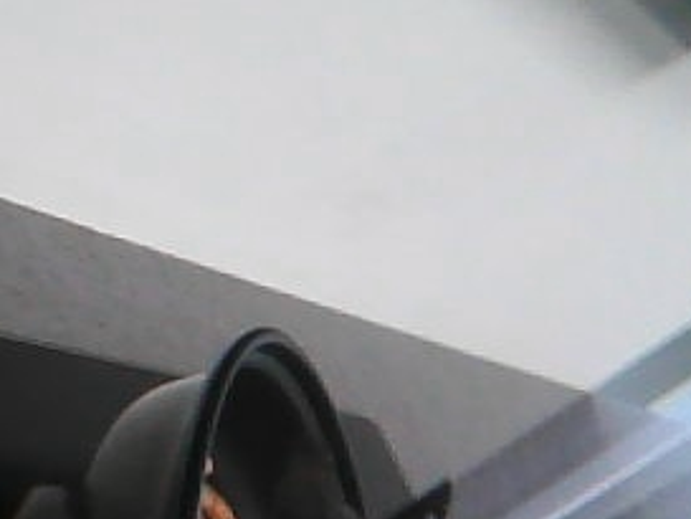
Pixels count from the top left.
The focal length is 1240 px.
| pixel [398, 360]-pixel [122, 439] closer to camera | Pixel [122, 439]. |
| pixel [41, 46] z distance from camera | 22.2 inches. |
| proximity winner pixel [277, 18] vs pixel [3, 451] | Pixel [3, 451]. |
| pixel [251, 112] z-depth | 26.0 inches. |
